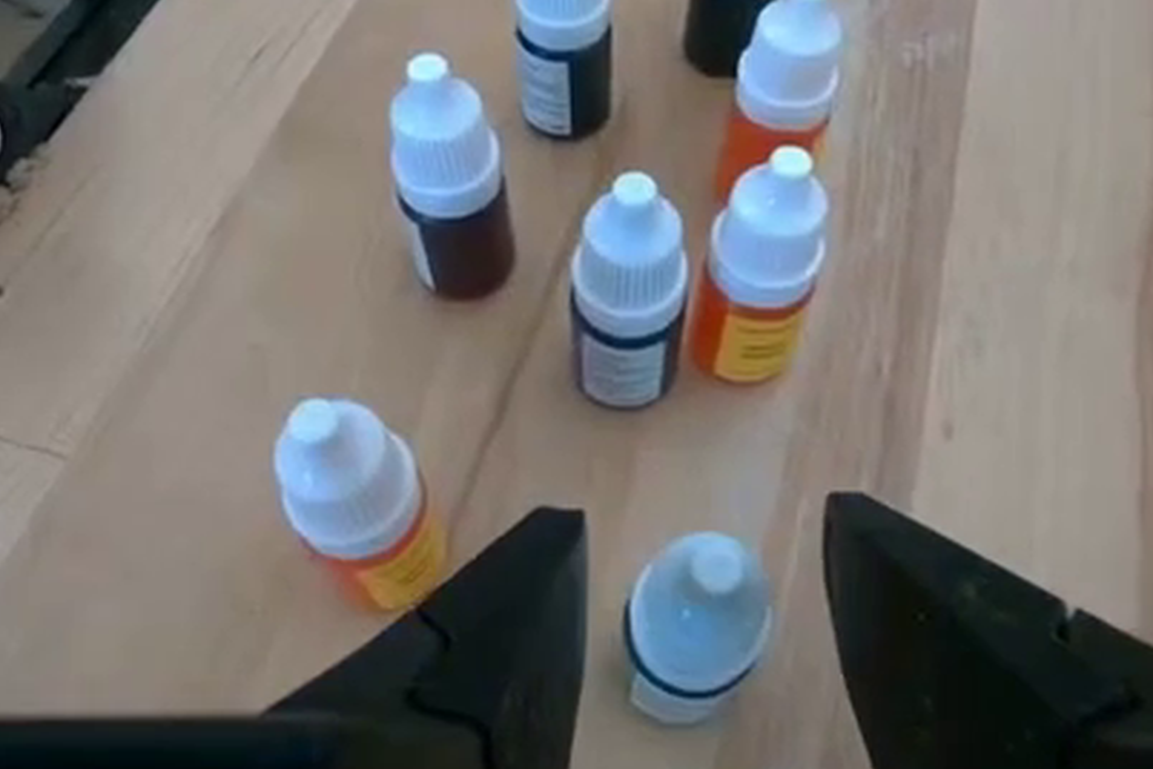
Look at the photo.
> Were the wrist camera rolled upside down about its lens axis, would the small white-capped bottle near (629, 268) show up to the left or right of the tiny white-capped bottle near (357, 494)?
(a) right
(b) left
(b)
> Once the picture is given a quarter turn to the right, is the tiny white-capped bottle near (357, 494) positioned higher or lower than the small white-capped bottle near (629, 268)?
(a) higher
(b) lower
(a)
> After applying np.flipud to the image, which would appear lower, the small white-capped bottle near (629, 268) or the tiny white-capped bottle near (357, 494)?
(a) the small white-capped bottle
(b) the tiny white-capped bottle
(a)
